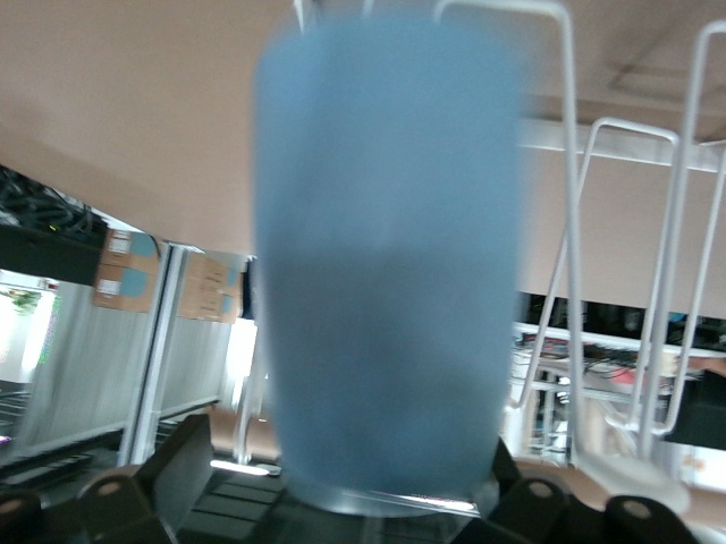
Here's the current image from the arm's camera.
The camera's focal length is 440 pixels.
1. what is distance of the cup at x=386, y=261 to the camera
The camera's distance to the cup at x=386, y=261 comes out to 10.4 cm.
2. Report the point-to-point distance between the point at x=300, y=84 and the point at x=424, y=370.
In the real scene, the point at x=300, y=84 and the point at x=424, y=370 are separated by 7.4 cm, point to point.
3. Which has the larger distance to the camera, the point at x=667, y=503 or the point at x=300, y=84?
Between the point at x=667, y=503 and the point at x=300, y=84, the one lying at greater depth is the point at x=667, y=503.
